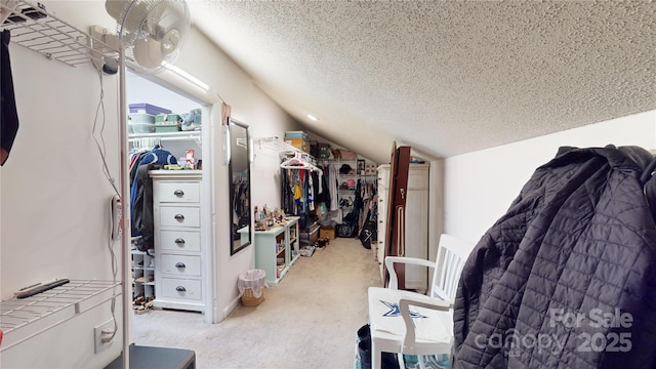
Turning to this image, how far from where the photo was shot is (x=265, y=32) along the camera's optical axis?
1442 mm

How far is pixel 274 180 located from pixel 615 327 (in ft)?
12.7

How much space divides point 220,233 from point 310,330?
1.21 m

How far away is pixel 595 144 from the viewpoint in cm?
81

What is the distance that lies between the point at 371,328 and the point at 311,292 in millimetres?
1722

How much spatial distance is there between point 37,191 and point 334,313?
2305 mm

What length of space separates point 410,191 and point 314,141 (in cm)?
356

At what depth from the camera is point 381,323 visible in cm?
141

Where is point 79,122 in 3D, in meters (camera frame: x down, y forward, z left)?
(-0.28, 1.17, 1.14)

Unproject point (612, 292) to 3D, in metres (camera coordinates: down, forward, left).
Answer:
(0.19, 0.45, -0.50)

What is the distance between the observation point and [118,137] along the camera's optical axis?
138 cm

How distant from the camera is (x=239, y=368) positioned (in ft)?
5.87

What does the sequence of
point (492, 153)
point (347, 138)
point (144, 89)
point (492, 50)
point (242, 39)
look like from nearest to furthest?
point (492, 50) < point (492, 153) < point (242, 39) < point (144, 89) < point (347, 138)

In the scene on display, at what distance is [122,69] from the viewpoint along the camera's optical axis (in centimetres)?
102

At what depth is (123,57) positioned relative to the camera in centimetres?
102

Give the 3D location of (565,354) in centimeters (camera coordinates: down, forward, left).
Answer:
(33, 50, -46)

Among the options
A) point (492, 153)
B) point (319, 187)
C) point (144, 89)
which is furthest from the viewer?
point (319, 187)

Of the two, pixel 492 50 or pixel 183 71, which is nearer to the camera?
pixel 492 50

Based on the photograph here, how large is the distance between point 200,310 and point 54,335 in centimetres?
161

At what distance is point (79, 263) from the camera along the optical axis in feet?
3.84

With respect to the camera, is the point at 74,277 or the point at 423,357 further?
the point at 423,357

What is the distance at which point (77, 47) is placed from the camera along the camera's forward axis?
1.15 metres

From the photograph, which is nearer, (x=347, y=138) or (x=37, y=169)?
(x=37, y=169)
